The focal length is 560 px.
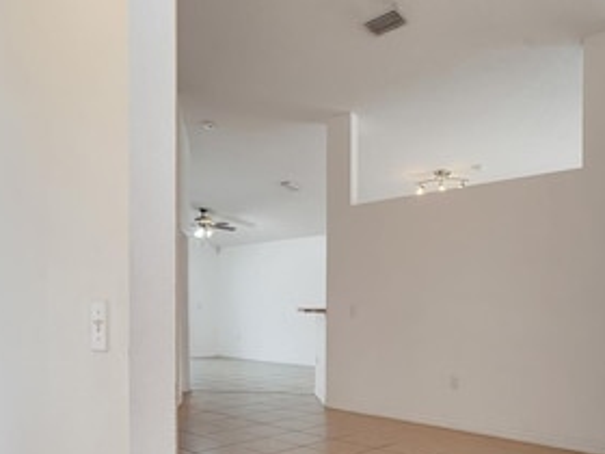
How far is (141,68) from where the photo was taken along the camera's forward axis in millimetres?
1264

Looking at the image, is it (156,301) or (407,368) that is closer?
(156,301)

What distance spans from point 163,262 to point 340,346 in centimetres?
509

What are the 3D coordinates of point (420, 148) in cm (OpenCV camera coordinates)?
(126, -85, 719)

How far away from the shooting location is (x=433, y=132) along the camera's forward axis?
6.65 meters

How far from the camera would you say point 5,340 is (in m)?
1.62

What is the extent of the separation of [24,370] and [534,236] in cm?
446

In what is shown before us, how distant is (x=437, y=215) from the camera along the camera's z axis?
570 cm

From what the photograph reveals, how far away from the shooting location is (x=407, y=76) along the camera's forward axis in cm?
521

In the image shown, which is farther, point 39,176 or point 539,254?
point 539,254

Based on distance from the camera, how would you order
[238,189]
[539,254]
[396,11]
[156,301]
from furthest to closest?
[238,189] → [539,254] → [396,11] → [156,301]

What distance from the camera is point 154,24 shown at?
4.26 ft

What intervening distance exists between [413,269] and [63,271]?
4.69 meters

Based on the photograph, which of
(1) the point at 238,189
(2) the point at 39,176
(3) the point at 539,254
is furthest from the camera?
(1) the point at 238,189

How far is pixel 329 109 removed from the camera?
593 centimetres

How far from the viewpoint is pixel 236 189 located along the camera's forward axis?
880 centimetres

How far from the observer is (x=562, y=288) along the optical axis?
4.95m

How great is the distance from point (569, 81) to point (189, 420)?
4478mm

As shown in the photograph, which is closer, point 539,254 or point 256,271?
point 539,254

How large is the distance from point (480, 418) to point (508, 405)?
277 millimetres

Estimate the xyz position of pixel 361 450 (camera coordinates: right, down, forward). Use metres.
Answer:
(0.44, 1.75, 4.39)

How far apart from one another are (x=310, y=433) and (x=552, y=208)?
105 inches

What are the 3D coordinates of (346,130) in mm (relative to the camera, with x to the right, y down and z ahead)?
(372, -935, 6170)
